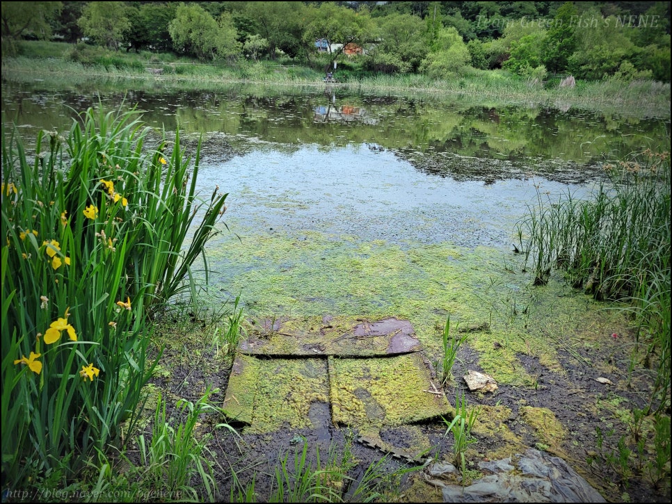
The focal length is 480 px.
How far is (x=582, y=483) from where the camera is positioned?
137 centimetres

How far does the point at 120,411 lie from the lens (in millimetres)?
1367

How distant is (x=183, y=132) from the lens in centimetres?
684

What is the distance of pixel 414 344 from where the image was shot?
2.17 meters

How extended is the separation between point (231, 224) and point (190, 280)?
162cm

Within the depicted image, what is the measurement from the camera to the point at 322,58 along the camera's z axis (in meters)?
21.5

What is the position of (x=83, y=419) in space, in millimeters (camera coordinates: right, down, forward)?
(-682, 454, 1291)

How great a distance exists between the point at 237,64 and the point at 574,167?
502 inches

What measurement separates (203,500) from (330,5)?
24.7m

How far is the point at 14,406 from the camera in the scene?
3.41 feet

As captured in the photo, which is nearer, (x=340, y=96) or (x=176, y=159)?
(x=176, y=159)

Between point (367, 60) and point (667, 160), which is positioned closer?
point (667, 160)

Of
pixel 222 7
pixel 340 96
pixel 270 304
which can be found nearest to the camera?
pixel 270 304

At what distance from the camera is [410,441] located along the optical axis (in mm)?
1594

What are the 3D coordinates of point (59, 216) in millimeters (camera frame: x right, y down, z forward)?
(-750, -96, 1295)

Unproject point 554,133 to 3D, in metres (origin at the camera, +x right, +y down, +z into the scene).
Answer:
(4.01, -2.19, 8.78)

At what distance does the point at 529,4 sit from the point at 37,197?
39.3 feet

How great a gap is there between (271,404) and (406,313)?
38.3 inches

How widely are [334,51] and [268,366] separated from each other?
2267 centimetres

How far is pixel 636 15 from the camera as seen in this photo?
614 centimetres

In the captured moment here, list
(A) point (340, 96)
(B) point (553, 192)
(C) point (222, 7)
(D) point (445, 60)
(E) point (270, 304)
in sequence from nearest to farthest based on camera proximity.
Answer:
(E) point (270, 304) → (B) point (553, 192) → (C) point (222, 7) → (A) point (340, 96) → (D) point (445, 60)

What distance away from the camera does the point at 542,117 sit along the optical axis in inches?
440

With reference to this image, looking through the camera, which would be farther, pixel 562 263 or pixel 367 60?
pixel 367 60
